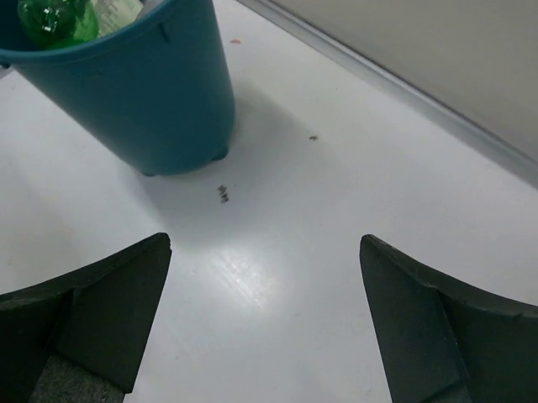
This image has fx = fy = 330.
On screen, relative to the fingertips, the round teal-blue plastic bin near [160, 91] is higher.
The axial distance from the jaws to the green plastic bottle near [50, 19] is 24 centimetres.
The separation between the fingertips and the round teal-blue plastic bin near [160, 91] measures 26 centimetres.
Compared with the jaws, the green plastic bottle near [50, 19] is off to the left.
